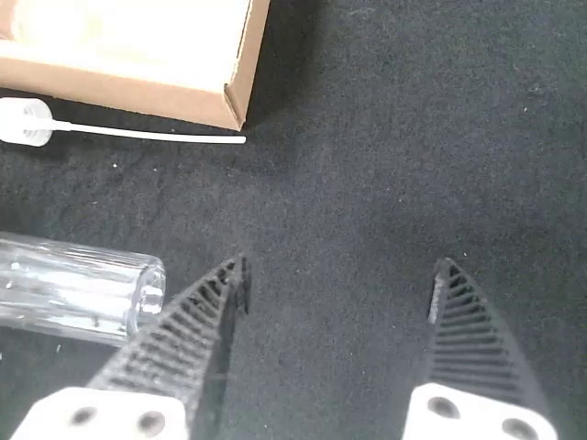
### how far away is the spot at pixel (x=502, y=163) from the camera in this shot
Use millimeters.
202

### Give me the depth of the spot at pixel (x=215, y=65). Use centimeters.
21.5

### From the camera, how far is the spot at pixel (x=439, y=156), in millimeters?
204

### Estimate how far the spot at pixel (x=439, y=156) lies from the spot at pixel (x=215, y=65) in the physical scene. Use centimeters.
12.2

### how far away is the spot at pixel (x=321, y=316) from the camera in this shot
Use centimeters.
20.1

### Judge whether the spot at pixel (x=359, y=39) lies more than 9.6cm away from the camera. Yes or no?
yes

